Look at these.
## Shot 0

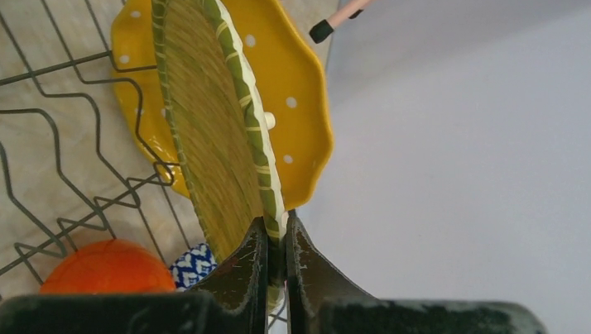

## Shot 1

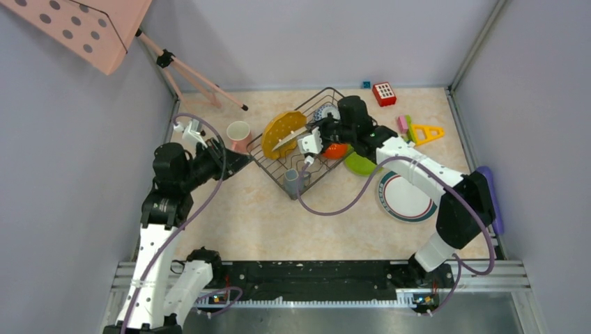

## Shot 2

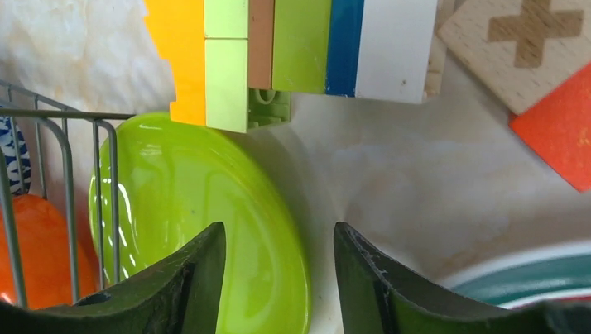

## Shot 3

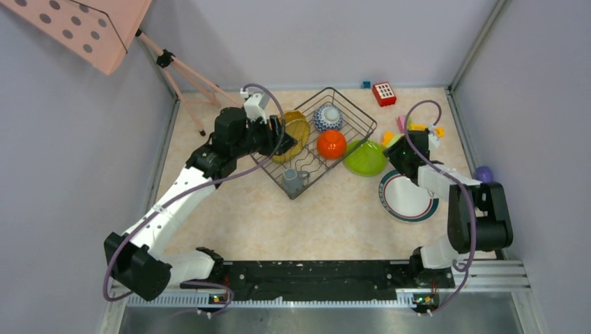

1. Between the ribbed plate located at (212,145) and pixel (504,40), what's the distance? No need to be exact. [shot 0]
49 cm
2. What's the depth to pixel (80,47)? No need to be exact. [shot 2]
21 cm
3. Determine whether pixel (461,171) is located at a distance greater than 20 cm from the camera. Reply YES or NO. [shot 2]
NO
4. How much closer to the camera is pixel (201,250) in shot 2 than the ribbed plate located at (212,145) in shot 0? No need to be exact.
9 cm
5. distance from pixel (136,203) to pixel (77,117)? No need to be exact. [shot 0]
9 cm
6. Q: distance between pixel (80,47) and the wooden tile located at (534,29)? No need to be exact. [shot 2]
23 cm
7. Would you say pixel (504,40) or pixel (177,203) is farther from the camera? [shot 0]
pixel (504,40)
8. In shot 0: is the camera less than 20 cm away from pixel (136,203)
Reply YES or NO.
NO
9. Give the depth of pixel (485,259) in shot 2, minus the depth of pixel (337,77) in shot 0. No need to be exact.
-51 cm
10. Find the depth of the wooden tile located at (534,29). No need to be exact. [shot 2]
8 cm
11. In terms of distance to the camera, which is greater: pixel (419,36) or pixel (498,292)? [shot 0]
pixel (419,36)
